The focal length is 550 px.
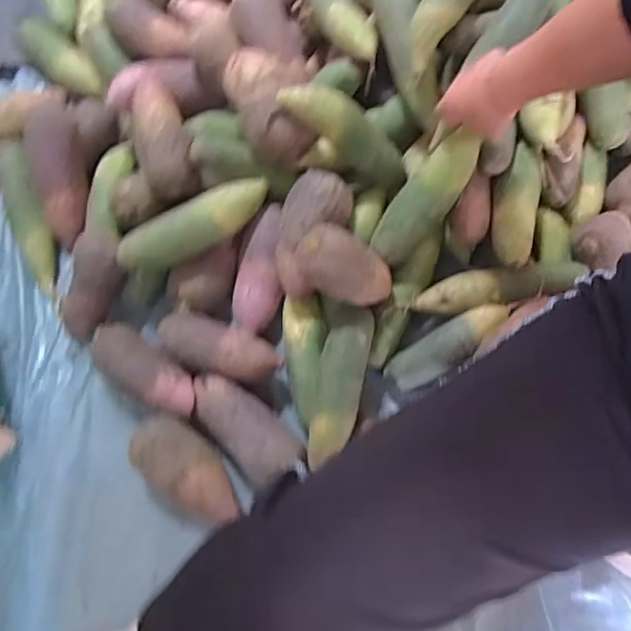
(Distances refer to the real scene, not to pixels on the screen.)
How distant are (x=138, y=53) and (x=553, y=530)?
2.742 feet

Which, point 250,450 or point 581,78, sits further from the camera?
point 250,450

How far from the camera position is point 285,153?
28.69 inches

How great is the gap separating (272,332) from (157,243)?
204 millimetres

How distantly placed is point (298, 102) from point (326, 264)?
0.655 ft

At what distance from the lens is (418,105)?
2.302ft

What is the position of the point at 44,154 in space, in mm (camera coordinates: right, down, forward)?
(-343, -205, 749)

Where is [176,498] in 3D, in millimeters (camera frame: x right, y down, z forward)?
(-155, 207, 636)

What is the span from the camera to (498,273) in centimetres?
67.8

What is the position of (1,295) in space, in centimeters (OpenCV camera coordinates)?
(-43.0, -2.6, 80.6)

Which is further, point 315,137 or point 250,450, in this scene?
point 315,137

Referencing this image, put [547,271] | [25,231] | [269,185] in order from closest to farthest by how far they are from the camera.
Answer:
[547,271] < [269,185] < [25,231]

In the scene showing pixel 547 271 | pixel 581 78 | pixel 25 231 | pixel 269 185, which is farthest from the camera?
pixel 25 231

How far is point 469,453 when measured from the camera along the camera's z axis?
357 mm

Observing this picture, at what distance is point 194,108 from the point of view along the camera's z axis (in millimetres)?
837

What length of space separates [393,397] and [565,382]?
1.127ft

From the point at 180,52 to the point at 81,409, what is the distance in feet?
1.73

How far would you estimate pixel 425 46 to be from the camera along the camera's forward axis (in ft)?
2.17

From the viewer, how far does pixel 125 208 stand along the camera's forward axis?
75.1cm

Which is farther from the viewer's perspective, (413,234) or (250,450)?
(413,234)

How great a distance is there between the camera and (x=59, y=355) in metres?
0.77

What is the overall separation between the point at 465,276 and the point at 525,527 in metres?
0.40

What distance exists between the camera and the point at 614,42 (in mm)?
384
